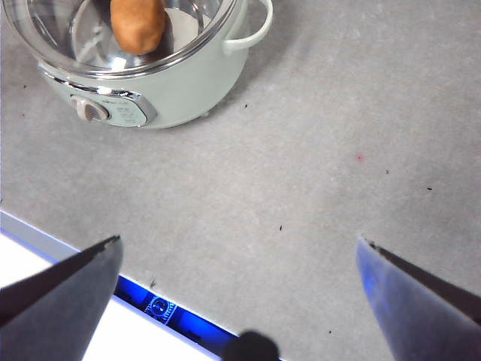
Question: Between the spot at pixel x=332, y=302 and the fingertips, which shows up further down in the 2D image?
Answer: the spot at pixel x=332, y=302

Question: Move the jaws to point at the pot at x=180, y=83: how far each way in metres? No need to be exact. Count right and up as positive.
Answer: [-0.07, 0.04]

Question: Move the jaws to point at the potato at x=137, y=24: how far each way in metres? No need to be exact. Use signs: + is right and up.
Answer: [-0.11, 0.10]

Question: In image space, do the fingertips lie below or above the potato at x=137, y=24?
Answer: below

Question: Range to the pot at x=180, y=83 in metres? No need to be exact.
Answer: 0.34

